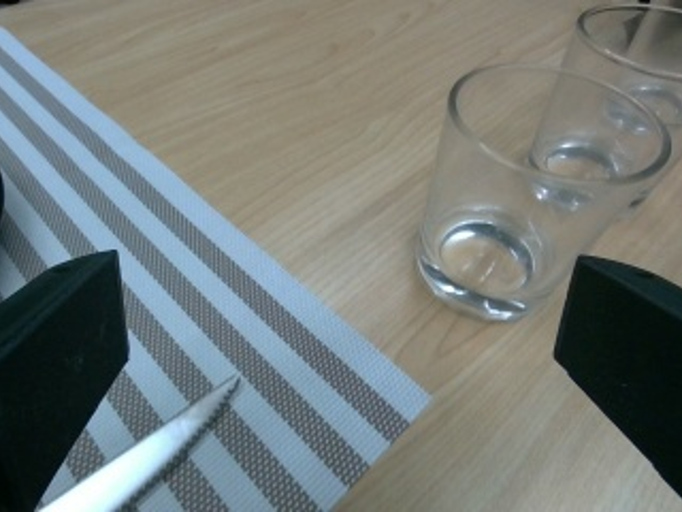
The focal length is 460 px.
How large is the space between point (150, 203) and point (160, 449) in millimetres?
133

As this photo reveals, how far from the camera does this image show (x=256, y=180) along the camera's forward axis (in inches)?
10.26

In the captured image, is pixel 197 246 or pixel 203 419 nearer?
pixel 203 419

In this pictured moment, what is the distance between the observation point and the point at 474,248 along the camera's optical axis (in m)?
0.184

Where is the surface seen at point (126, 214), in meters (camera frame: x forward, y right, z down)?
(0.235, -0.114, -0.022)

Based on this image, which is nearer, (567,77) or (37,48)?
(567,77)

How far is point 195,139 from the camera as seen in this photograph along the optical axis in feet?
0.920

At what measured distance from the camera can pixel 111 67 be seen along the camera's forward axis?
1.084 ft

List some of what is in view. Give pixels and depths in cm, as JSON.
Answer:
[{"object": "knife", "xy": [154, 449], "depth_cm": 15.8}]

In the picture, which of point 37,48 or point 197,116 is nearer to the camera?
point 197,116

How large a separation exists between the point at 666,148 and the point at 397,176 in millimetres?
134

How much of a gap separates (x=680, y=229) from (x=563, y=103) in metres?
0.119

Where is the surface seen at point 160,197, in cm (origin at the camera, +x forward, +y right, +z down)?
(24.4, -9.9, -3.2)

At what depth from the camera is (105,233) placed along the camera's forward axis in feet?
0.737

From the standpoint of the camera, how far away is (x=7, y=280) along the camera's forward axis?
0.201 metres

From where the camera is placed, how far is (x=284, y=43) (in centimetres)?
36.8

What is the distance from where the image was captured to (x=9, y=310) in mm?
62

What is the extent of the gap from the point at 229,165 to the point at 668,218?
243mm
